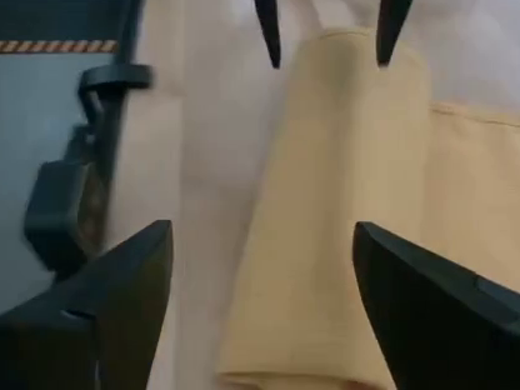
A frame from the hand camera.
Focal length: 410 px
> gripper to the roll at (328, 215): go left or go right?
right
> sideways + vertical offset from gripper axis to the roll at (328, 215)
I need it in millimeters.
right by 40 mm; down by 40 mm
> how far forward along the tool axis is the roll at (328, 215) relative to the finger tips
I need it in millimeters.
roughly 89 mm
